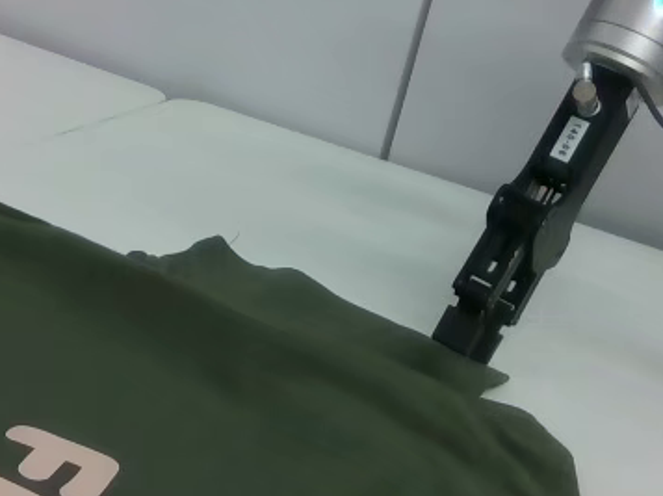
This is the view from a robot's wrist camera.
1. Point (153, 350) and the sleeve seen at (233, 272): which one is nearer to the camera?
point (153, 350)
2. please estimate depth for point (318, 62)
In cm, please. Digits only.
87.3
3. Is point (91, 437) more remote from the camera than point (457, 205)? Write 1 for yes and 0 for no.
0
